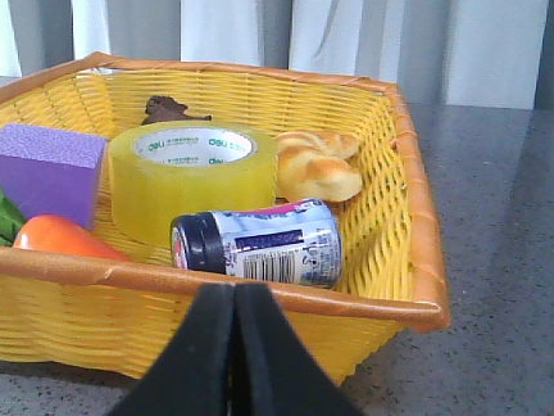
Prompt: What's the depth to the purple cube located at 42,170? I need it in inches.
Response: approximately 12.5 in

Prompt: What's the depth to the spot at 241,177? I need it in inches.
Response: approximately 14.8 in

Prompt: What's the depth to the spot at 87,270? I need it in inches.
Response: approximately 8.3 in

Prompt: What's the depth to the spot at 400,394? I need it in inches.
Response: approximately 11.5 in

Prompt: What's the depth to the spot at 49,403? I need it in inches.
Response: approximately 10.5 in

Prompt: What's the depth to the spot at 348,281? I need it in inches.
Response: approximately 13.1 in

